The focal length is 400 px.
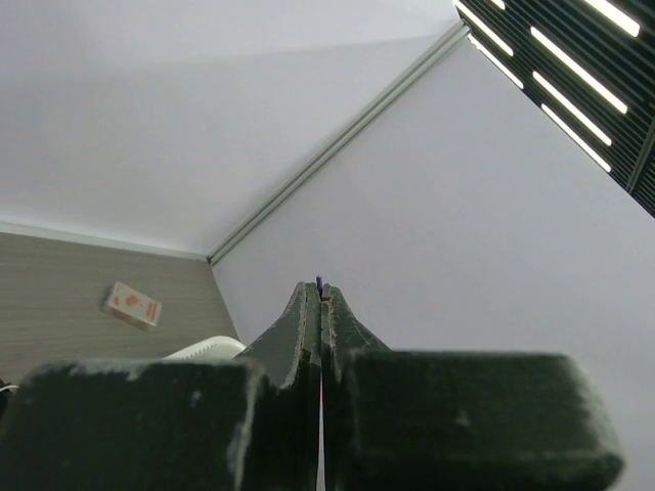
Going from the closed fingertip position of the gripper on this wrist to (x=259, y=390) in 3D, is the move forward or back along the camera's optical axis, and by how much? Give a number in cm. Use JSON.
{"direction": "back", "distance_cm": 10.8}

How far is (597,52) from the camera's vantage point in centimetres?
255.8

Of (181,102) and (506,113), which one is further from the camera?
(506,113)

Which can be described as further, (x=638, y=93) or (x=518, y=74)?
(x=518, y=74)

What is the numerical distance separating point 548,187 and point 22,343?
1.002 m

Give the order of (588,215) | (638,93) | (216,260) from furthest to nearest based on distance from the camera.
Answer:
(638,93)
(216,260)
(588,215)

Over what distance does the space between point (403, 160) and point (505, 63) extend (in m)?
3.443

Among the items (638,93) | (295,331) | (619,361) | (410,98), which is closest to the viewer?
(295,331)

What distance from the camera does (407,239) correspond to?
0.937 m

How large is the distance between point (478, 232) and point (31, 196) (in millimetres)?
903

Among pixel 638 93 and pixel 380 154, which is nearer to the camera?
pixel 380 154

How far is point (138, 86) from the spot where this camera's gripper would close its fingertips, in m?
0.705

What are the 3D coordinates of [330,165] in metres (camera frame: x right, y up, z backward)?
(0.004, 0.223, -1.086)

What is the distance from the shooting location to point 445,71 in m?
0.943

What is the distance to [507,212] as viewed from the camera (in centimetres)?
82.5

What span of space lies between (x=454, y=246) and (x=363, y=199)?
261mm

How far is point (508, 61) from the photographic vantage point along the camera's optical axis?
3.629m

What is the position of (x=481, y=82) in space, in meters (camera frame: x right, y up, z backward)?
(0.343, 0.370, -0.893)

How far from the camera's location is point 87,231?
3.016 ft

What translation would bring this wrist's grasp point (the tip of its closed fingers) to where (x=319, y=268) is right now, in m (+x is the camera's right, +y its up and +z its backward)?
(-0.019, -0.036, -0.910)

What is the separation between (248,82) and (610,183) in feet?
2.340

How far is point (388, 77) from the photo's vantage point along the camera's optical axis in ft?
3.172

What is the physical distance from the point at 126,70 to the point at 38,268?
42.6cm

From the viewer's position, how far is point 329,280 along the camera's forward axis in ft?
3.406

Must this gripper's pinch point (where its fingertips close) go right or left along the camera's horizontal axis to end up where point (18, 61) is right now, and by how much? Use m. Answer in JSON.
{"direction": "left", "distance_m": 0.448}

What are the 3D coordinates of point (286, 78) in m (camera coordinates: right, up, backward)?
(-0.088, 0.352, -0.831)

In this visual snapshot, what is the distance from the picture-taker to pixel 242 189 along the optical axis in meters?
1.071
